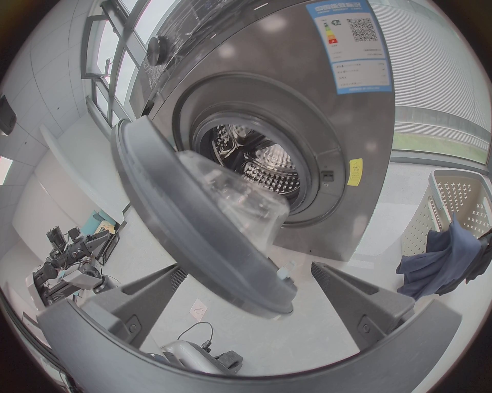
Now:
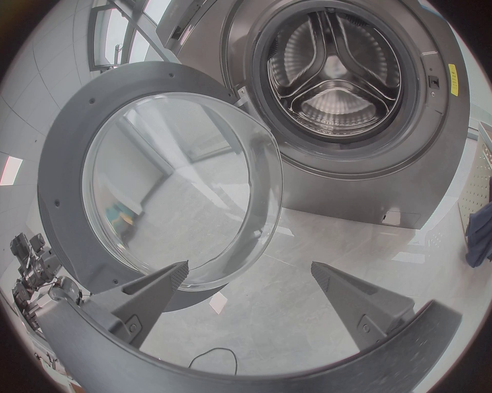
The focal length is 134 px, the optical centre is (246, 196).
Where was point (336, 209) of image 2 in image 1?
[274, 241]
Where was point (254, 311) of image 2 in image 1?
[212, 314]
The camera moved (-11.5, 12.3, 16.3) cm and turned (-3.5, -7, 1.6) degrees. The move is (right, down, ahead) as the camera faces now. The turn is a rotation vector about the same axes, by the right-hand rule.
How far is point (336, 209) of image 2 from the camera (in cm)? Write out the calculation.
Same point in image 1: (274, 241)
Lens distortion: too large to triangulate
Depth ≈ 42.6 cm
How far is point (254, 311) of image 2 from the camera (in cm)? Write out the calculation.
Same point in image 1: (212, 314)
Lens distortion: too large to triangulate
Depth ≈ 40.3 cm
